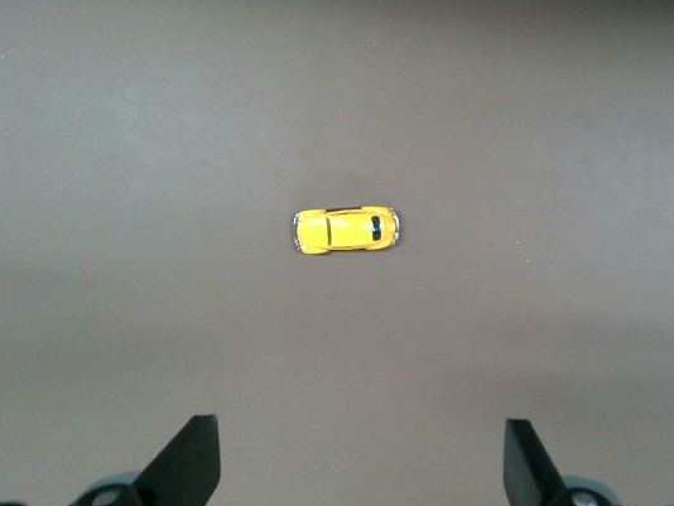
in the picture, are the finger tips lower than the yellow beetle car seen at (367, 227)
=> yes
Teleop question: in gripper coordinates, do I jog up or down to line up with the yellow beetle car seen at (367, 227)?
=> up
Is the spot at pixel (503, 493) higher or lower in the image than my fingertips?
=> lower
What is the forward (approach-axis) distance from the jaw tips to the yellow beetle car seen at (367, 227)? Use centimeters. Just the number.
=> 35.1
